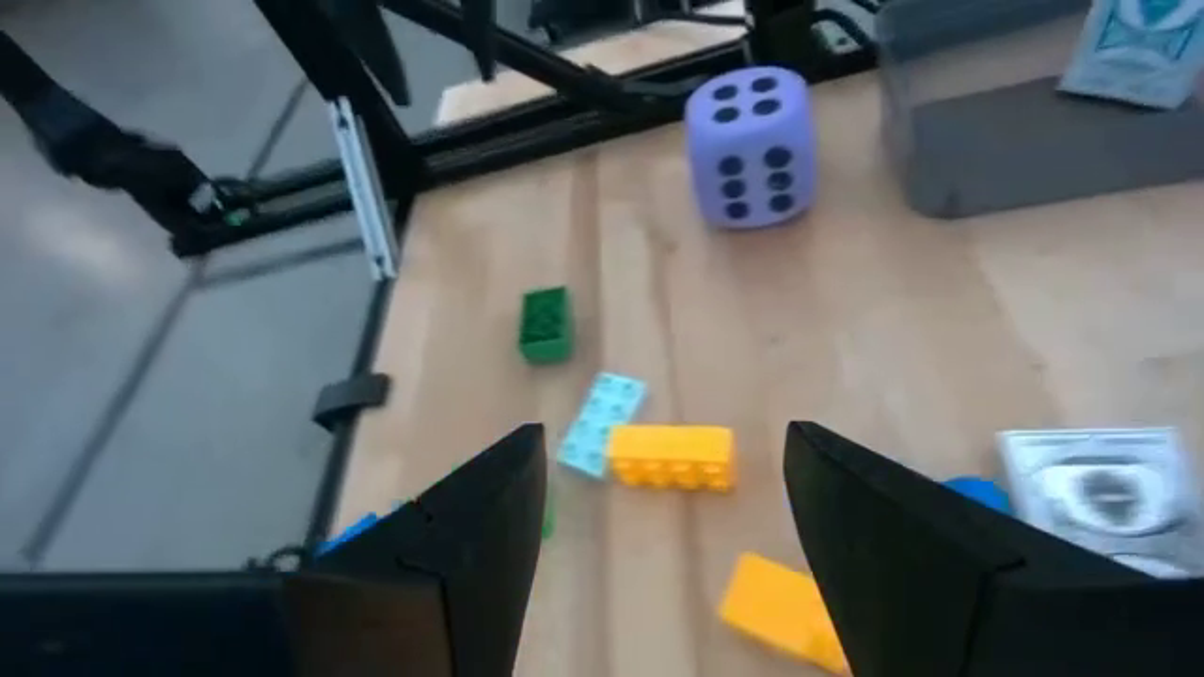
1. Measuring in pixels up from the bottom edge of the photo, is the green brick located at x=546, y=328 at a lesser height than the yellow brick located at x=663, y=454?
No.
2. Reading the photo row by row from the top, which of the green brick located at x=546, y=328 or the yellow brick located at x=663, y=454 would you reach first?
The green brick.
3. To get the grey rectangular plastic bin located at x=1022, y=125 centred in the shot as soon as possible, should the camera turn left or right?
Right.
